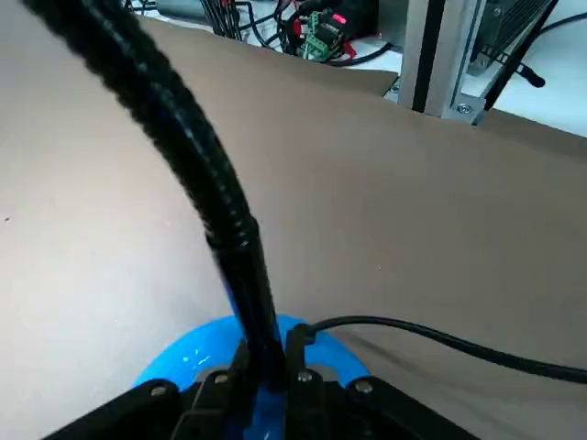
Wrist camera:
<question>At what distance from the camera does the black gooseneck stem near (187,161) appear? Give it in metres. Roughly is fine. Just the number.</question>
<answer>0.06</answer>
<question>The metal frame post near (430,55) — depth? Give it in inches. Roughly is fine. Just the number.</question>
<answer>10</answer>
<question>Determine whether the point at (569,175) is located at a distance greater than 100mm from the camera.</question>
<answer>Yes.</answer>
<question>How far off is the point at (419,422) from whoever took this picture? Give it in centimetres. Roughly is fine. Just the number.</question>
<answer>9</answer>
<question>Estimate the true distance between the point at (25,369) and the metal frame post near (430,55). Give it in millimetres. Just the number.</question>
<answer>333</answer>
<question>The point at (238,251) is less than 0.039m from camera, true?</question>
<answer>No.</answer>
